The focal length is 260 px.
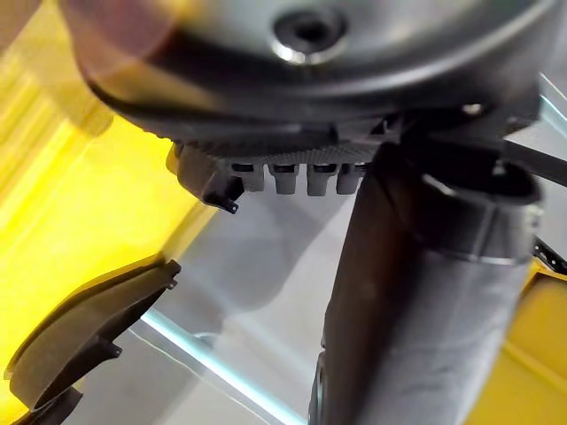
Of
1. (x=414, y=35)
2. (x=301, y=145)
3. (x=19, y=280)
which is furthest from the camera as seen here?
(x=19, y=280)

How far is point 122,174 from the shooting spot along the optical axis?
186 millimetres

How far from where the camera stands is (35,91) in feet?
0.374

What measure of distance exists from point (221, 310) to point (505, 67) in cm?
95.9

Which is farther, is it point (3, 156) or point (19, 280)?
point (19, 280)

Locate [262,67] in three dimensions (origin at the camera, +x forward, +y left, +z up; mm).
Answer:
(44, 5, 27)

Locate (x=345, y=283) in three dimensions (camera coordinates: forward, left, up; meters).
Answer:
(0.063, -0.012, -0.013)

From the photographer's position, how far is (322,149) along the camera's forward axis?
0.064m

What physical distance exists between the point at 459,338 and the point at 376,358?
0.63 inches

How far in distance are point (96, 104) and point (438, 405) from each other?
172 millimetres

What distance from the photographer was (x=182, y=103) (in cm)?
4.9

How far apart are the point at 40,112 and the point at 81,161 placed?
3.2 centimetres

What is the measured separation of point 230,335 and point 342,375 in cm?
93.0

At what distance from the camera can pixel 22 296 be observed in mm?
181

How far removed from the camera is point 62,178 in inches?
5.50

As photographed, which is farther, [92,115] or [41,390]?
[41,390]

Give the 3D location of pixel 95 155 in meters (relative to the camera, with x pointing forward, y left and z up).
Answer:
(0.149, 0.113, 0.041)

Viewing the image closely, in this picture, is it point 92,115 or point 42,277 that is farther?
point 42,277

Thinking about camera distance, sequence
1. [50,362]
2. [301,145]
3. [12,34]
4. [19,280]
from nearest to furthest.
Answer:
[301,145]
[12,34]
[19,280]
[50,362]

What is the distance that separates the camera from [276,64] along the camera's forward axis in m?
0.044

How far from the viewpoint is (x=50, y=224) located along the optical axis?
15.6 centimetres

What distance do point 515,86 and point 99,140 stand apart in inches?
6.97

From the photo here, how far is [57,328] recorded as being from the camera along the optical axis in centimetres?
24.2
